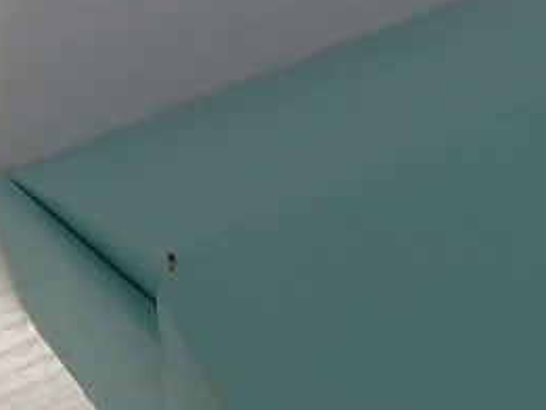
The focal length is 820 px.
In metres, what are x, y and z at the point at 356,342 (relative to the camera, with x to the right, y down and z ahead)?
(0.008, 0.014, 0.082)

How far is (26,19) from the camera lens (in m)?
0.172

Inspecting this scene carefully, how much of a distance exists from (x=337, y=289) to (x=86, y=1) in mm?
116

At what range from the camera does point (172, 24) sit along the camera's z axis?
190 millimetres

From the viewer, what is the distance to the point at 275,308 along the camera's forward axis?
8.4 cm

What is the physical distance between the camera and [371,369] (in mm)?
80

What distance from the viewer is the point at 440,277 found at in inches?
3.43

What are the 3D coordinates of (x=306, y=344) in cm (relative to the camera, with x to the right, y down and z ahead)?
(0.3, 1.4, 8.2)

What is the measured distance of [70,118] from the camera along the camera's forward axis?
184mm

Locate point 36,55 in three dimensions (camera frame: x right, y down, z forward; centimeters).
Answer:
(-5.1, -3.2, 17.6)

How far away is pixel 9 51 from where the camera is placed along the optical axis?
17.2 centimetres

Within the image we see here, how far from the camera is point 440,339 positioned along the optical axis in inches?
3.24

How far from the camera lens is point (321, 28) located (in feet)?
0.696
